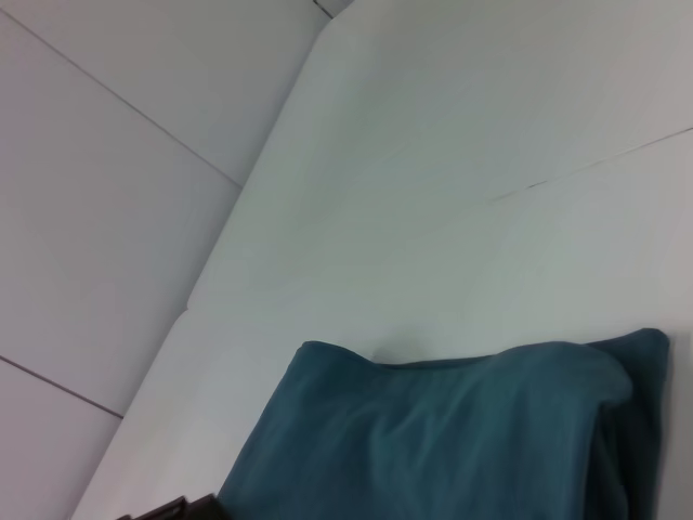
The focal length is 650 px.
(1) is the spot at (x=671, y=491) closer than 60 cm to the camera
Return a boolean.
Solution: true
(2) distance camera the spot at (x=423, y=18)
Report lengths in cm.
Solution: Roughly 82.0 cm.
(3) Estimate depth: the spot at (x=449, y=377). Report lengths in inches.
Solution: Estimated at 15.5 in.
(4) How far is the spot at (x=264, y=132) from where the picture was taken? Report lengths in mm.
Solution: Approximately 1119 mm.
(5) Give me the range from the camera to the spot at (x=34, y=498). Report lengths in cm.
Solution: The spot at (x=34, y=498) sits about 83.0 cm away.
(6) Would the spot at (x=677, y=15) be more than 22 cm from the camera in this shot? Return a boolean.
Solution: true
